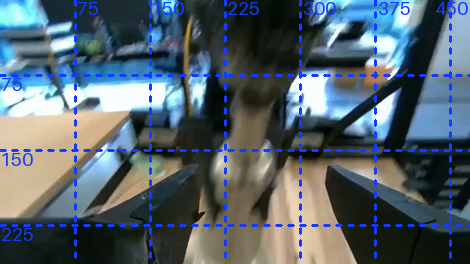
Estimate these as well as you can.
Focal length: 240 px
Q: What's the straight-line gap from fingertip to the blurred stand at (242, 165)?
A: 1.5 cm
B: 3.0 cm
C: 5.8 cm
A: C
